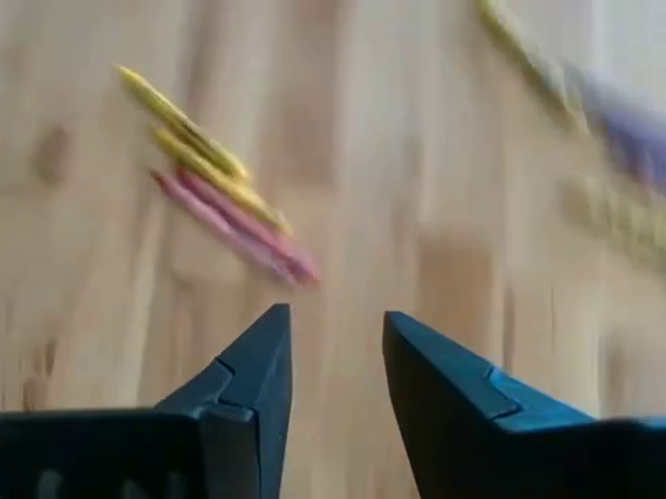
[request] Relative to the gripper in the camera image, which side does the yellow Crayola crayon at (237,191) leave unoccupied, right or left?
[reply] Right.
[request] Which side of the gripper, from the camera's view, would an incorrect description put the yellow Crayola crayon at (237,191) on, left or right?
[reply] Right.
